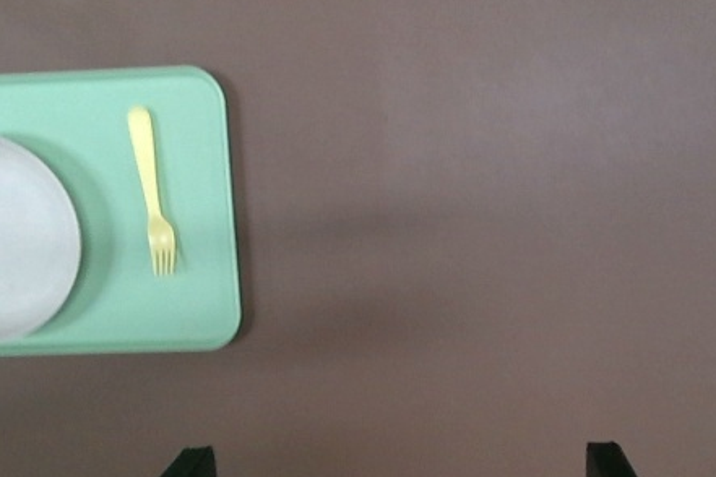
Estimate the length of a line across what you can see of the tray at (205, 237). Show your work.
True span ≈ 26.9 cm
Opposite edges: (73, 71), (81, 352)
Span in pixels = sqrt((81 - 73)^2 + (352 - 71)^2) = 281 px
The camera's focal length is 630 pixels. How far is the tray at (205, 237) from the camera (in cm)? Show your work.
Distance from the camera = focal length * true span / span in pixels = 630 * 26.9 / 281 = 60.3 cm
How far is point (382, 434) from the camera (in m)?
0.612
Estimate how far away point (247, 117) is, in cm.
58.4
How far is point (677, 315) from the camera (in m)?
0.590
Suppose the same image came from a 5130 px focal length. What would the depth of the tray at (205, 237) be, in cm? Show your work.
Distance from the camera = focal length * true span / span in pixels = 5130 * 26.9 / 281 = 491.1 cm
